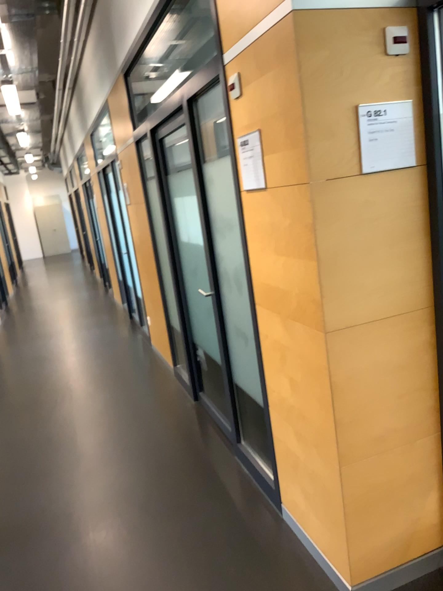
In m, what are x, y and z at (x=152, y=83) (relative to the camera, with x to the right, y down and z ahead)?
(-0.64, -1.93, 4.65)

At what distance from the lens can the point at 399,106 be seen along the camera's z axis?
1.62m

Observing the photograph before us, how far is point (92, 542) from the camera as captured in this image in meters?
2.40

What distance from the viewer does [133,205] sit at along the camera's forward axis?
4527mm

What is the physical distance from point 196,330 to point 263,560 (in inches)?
65.4

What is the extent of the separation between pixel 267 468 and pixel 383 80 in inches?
74.8

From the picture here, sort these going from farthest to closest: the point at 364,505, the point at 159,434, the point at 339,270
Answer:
the point at 159,434 > the point at 364,505 > the point at 339,270

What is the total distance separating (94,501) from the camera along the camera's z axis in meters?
2.74

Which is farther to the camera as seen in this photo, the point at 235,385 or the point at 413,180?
the point at 235,385

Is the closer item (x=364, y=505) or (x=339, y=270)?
(x=339, y=270)

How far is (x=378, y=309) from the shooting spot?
1.73 meters

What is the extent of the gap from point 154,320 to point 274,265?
9.35 ft

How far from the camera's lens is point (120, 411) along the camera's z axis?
387cm

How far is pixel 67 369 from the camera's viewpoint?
499cm

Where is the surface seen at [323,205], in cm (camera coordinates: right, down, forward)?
(33, -27, 160)

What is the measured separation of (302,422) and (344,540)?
17.2 inches

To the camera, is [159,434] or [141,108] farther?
[141,108]

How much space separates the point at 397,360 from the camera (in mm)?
1787

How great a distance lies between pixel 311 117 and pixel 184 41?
11.5 feet

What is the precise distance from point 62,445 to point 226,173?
2.26 metres

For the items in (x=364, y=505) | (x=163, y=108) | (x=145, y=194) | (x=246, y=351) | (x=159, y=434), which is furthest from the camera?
(x=145, y=194)

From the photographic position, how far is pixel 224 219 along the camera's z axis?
2463mm

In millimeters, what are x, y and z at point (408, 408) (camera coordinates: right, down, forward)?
(699, 445, 1841)
